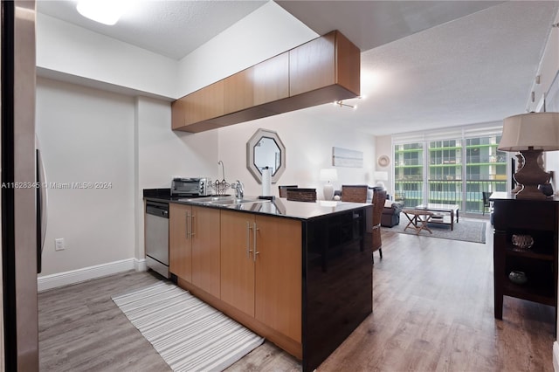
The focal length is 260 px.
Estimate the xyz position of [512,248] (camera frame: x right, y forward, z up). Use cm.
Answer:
(187, 209, -50)

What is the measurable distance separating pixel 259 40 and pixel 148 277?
282 cm

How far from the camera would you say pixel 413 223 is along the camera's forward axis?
604cm

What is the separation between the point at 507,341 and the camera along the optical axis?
1.77 m

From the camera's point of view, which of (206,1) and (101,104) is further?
(101,104)

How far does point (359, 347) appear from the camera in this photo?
1.73 meters

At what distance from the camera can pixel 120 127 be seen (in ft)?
10.4

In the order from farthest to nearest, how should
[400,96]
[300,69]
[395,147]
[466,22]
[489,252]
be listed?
[395,147], [400,96], [489,252], [466,22], [300,69]

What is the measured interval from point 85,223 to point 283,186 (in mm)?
3224

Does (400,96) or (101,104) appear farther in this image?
(400,96)

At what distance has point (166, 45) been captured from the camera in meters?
3.00

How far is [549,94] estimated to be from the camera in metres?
2.60

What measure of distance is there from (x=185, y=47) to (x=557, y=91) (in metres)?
3.69

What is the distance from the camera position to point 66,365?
5.22 feet

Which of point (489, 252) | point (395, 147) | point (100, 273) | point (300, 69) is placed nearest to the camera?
point (300, 69)

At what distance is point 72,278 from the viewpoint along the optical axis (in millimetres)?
2826

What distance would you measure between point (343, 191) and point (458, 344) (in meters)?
2.27

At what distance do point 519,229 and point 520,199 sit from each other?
26 centimetres

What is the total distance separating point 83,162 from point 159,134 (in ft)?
2.89

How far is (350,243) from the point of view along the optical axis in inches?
74.1

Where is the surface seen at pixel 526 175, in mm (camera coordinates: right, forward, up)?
(1935, 2037, 79)

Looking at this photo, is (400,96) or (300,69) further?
(400,96)

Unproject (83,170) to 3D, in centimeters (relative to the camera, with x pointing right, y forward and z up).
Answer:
(-219, 290, 17)
